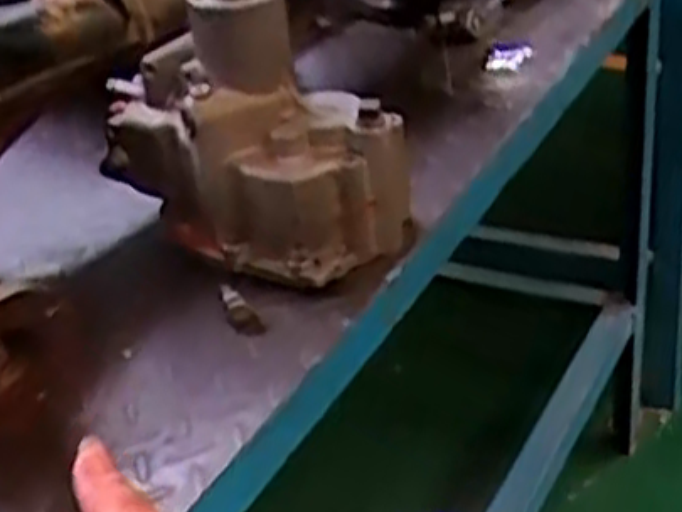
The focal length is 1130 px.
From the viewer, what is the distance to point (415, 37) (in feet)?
3.34

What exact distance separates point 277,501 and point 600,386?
43.5 centimetres

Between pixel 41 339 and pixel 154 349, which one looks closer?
pixel 41 339

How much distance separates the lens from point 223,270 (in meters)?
0.75

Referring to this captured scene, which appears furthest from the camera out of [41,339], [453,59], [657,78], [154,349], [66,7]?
[657,78]

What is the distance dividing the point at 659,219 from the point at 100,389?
96.2 cm

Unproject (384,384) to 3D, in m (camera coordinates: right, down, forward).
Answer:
(0.058, 0.170, 1.494)

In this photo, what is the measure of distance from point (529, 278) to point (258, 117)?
0.79m

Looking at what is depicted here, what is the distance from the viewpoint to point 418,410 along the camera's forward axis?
1.48 meters

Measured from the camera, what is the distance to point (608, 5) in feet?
3.44

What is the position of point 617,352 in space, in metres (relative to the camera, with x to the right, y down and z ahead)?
(0.347, 0.122, 1.408)

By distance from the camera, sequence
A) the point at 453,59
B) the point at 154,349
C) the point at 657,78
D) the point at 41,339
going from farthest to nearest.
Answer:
the point at 657,78
the point at 453,59
the point at 154,349
the point at 41,339

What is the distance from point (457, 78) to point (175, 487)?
19.09 inches

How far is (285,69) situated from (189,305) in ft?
0.54

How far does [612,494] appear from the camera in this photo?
5.026 feet

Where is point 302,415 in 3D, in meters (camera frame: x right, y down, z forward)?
(-0.023, 0.096, 0.681)

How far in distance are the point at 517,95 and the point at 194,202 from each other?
1.058ft

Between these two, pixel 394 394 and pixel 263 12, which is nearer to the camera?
pixel 263 12

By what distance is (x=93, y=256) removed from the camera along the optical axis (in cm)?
82.1

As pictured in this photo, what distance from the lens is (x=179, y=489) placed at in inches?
24.08

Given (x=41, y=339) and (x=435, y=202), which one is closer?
(x=41, y=339)

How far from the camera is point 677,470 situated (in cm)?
155.8

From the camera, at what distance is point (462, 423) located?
148.6 cm
